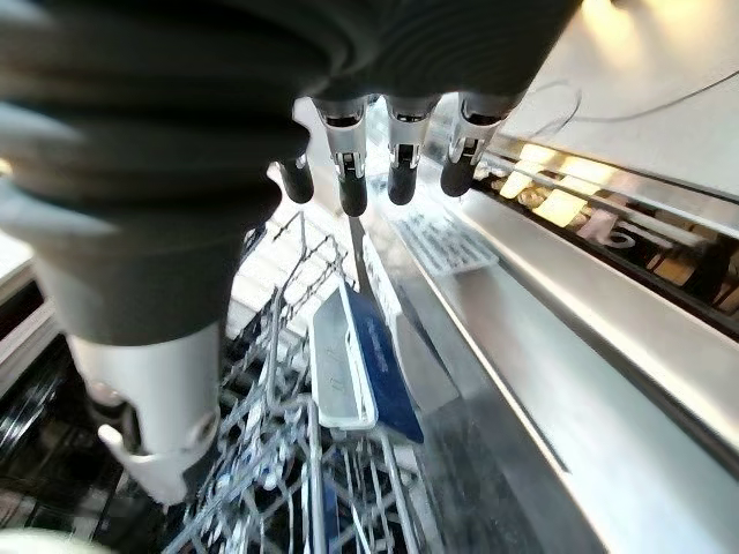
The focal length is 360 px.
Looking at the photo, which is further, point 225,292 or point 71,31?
point 225,292

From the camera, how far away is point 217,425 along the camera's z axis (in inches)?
3.87

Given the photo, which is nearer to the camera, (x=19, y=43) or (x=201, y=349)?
(x=19, y=43)

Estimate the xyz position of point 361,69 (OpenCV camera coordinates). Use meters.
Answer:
(0.002, -0.042, 0.069)

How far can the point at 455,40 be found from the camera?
6.5 cm

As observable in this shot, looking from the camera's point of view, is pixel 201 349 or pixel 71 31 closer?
pixel 71 31

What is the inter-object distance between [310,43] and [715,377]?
15.8cm

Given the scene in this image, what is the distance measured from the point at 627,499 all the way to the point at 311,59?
15.2 centimetres

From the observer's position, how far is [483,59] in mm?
70

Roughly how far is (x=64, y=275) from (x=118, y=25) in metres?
0.037

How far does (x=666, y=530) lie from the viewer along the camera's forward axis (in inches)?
4.21

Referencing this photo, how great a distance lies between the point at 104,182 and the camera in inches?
1.95

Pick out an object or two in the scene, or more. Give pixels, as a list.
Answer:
- dishwasher rack wires (267, 461)

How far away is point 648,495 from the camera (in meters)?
0.114

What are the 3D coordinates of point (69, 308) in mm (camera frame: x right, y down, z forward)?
(-47, 2, 60)

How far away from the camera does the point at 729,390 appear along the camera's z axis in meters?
0.117

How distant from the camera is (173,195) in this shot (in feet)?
0.179
